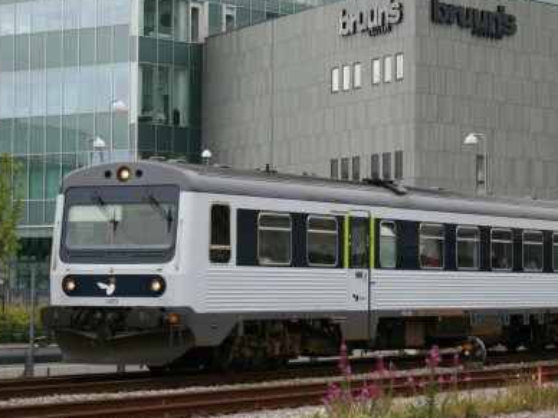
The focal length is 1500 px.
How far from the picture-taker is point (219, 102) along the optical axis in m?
75.6

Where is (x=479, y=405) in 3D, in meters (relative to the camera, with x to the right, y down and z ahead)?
(2.55, 2.50, 18.97)

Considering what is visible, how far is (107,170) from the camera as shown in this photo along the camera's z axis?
23.4 metres

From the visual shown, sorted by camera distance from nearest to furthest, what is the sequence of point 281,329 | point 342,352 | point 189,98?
point 342,352 < point 281,329 < point 189,98

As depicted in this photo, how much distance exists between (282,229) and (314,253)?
92 centimetres

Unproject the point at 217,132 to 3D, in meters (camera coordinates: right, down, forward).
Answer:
(-3.08, -3.85, 75.72)

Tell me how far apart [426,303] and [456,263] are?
1.35 meters

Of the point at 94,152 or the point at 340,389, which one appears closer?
the point at 340,389

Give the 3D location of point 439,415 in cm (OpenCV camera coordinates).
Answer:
(194, 251, 1810)

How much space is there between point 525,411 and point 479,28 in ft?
154

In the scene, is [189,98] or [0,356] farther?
[189,98]

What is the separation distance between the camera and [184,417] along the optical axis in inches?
712

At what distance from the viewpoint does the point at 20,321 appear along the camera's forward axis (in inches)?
1160

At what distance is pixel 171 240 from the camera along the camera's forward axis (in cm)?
2228

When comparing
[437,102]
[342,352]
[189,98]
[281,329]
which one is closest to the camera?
[342,352]

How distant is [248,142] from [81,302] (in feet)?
167

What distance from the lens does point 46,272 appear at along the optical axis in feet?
249

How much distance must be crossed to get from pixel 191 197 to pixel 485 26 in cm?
4488

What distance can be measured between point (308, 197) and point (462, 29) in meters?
41.5

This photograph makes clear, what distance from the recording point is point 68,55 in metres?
76.4

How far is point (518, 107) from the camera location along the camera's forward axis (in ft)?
219

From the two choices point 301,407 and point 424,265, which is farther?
point 424,265

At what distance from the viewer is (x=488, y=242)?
28.6 metres
